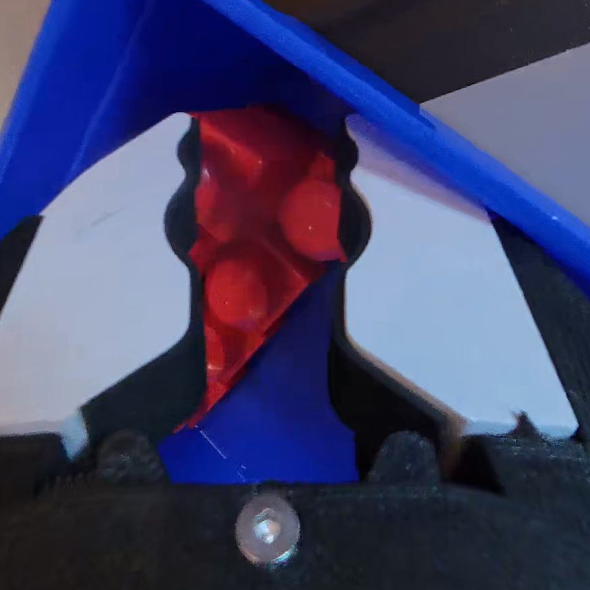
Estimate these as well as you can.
**Question:** Of the point at (21, 412) and the point at (62, 96), which is a longer way from the camera?
**Answer:** The point at (62, 96) is the farther one.

**Question:** Of the point at (357, 477) and the point at (460, 372), which is a longer way from the camera?
**Answer:** The point at (357, 477) is the farther one.

**Question:** Of the point at (11, 194) and the point at (415, 211), which is a longer way from the camera?
**Answer:** The point at (11, 194) is the farther one.

